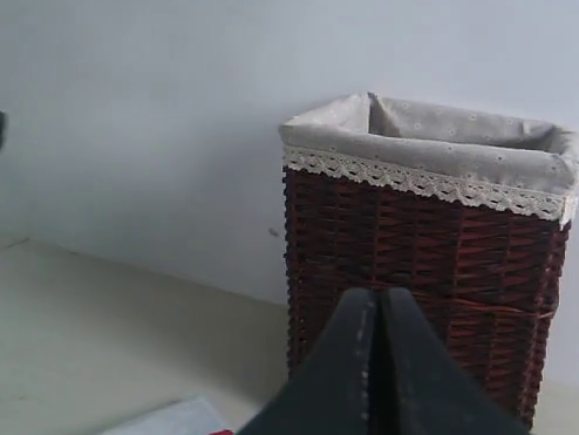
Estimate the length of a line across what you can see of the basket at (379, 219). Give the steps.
Physical size ≈ 28.7 cm
Edges: (286, 225), (559, 279)
Size in pixels = √((559 - 286)² + (279 - 225)²) = 278 px
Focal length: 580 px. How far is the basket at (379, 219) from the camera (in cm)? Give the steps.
Depth = focal length · physical size / size in pixels = 580 · 28.7 / 278 = 59.9 cm
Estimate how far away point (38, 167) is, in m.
1.056
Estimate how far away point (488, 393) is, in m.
0.606
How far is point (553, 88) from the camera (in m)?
0.732
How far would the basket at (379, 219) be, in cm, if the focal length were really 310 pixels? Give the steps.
Depth = focal length · physical size / size in pixels = 310 · 28.7 / 278 = 32.0 cm
